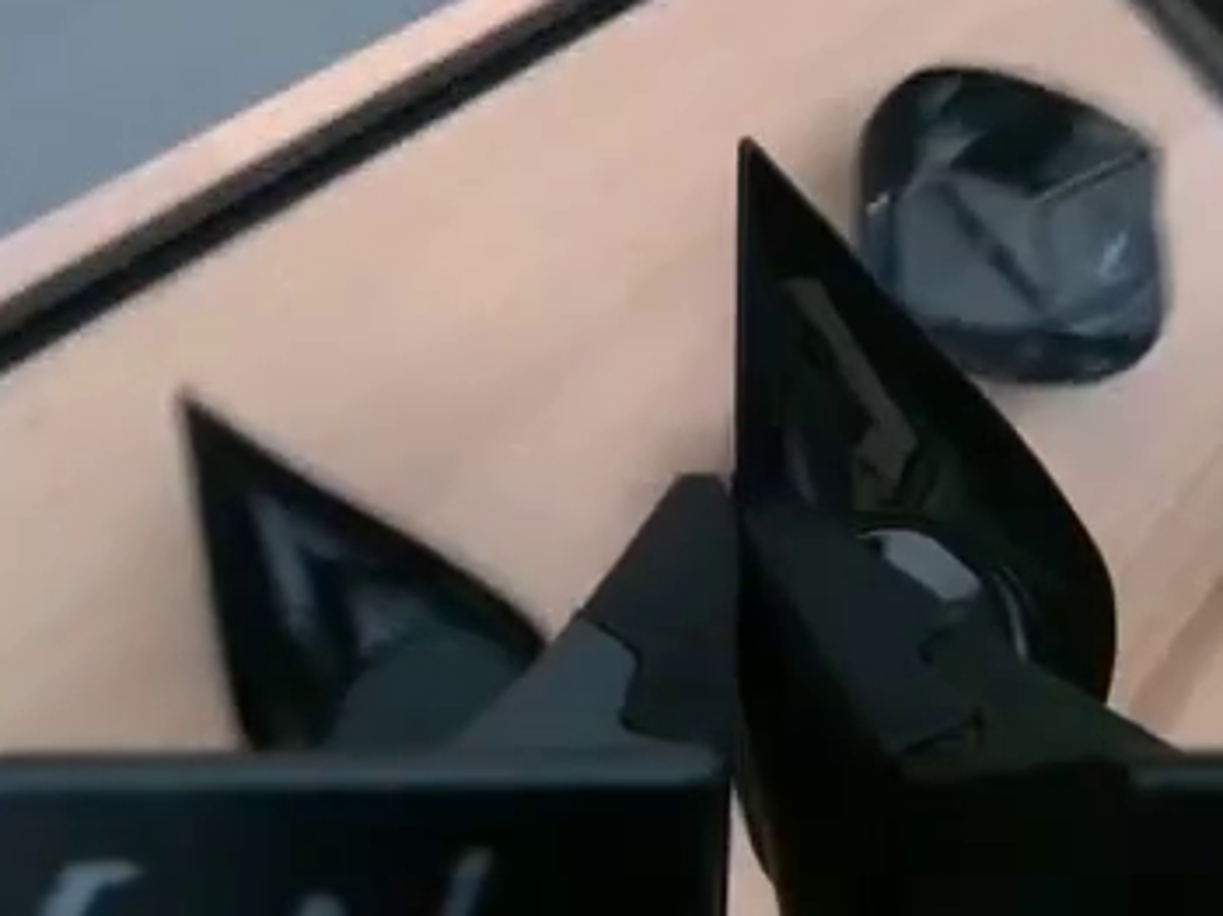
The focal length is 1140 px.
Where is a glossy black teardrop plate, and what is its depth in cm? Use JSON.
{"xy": [382, 645], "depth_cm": 20.5}
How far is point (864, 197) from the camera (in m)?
0.28
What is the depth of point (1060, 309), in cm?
27.4
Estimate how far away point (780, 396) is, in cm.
10.3
